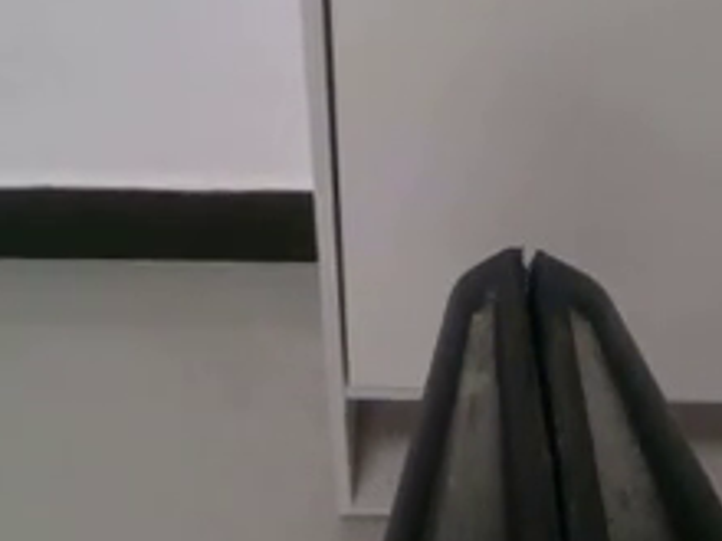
The depth of the spot at [720, 378] is 49.1 centimetres.
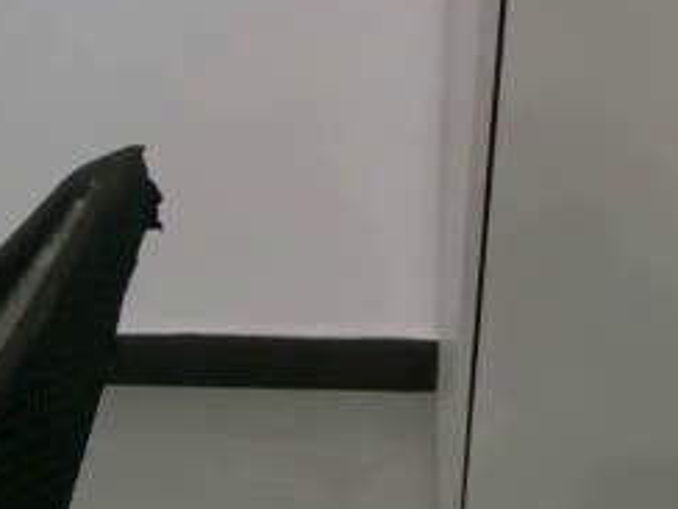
The depth of the spot at [307, 118] is 59.8 centimetres.
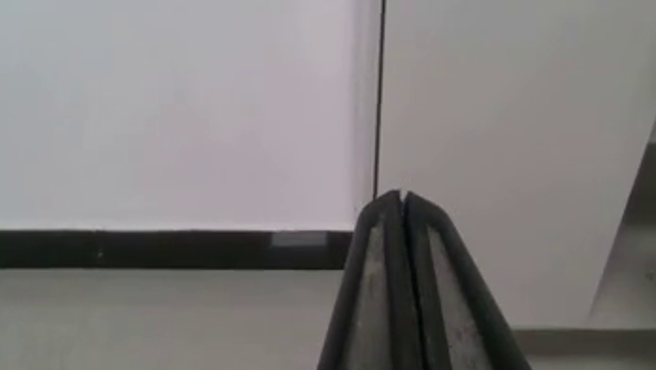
The depth of the spot at [338, 131] is 66.9 centimetres.
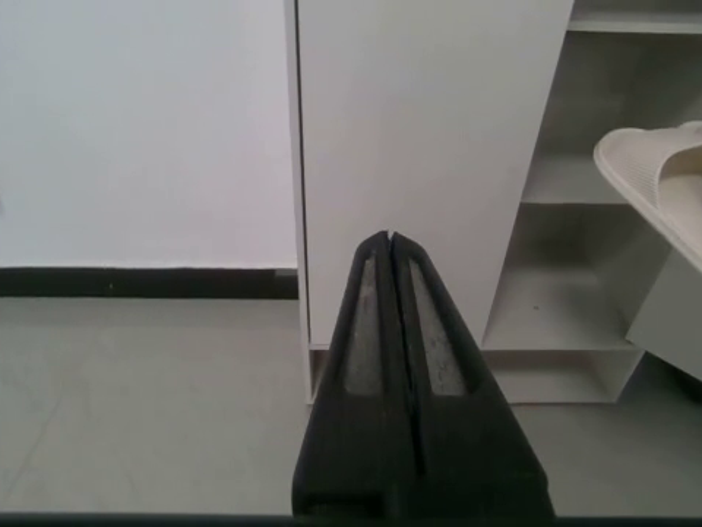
The depth of the spot at [249, 180] is 63.6 centimetres.
